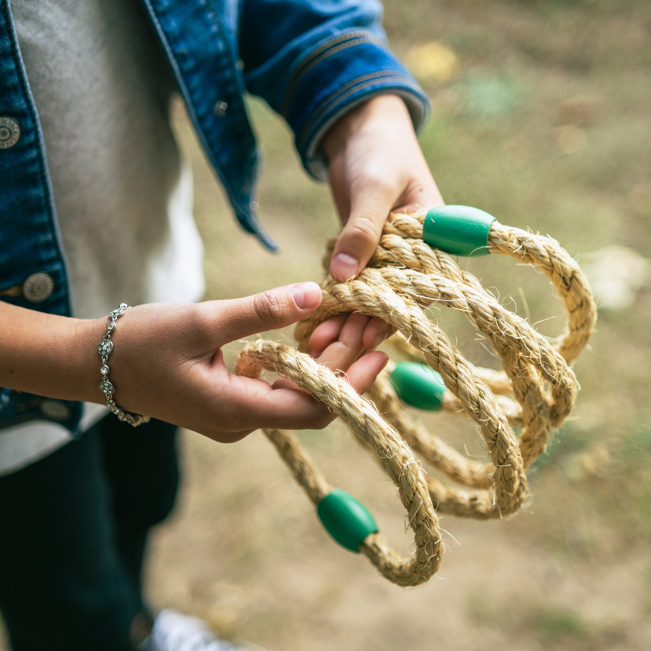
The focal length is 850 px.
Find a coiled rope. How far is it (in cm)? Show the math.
Position in the image: (465, 383)
Endpoints: (353, 547), (519, 230)
Apparent size = sqrt((519 - 353)**2 + (547 - 230)**2) = 358 px
True size ~ 20.4 cm
Distance = focal length * true size / apparent size = 850 * 20.4 / 358 = 48.4 cm
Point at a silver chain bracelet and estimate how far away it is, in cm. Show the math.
Position in the image: (105, 369)
Endpoints: (108, 314), (120, 420)
Apparent size = sqrt((120 - 108)**2 + (420 - 314)**2) = 107 px
True size ~ 5.7 cm
Distance = focal length * true size / apparent size = 850 * 5.7 / 107 = 45.3 cm
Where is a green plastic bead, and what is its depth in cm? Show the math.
Position in the image: (458, 230)
Endpoints: (423, 225), (487, 233)
Apparent size = sqrt((487 - 423)**2 + (233 - 225)**2) = 64 px
True size ~ 3.7 cm
Distance = focal length * true size / apparent size = 850 * 3.7 / 64 = 49.1 cm
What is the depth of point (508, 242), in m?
0.475
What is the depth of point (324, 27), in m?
0.552
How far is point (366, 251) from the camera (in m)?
0.501
